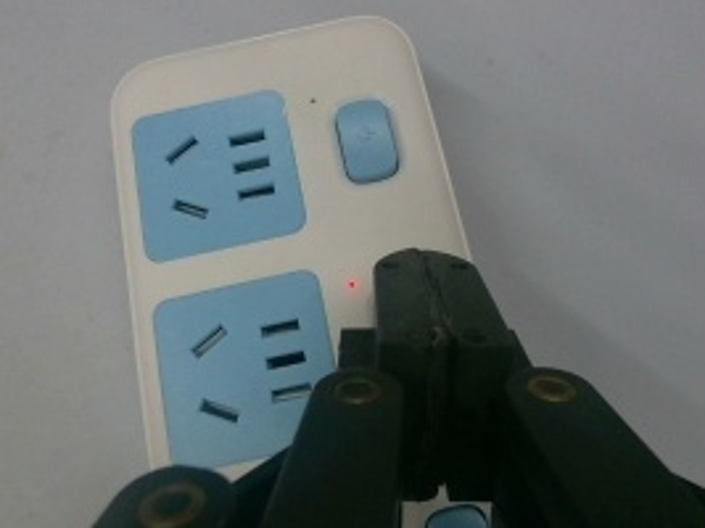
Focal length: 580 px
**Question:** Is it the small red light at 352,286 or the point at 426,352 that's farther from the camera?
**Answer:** small red light at 352,286

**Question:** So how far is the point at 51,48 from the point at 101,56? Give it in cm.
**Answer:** 1.6

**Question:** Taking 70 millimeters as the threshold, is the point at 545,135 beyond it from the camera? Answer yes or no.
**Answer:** yes

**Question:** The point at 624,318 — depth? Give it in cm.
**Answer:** 13.7

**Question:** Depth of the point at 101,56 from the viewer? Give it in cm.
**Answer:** 16.7

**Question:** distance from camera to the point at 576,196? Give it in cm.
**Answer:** 14.6

